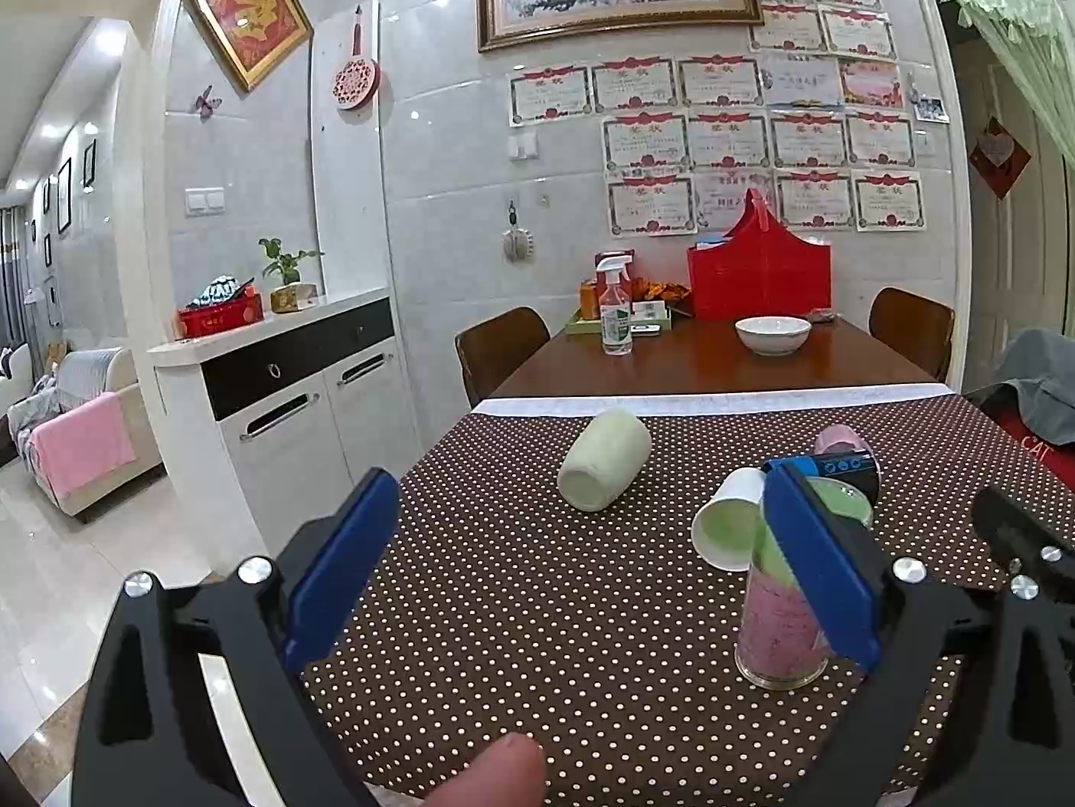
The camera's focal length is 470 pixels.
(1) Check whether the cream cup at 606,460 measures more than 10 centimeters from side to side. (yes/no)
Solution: No.
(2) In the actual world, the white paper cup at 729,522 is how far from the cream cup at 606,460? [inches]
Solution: 5.6 inches.
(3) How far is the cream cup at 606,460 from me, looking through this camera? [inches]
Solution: 18.3 inches.
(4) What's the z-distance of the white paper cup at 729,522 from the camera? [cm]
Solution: 37.3 centimeters.
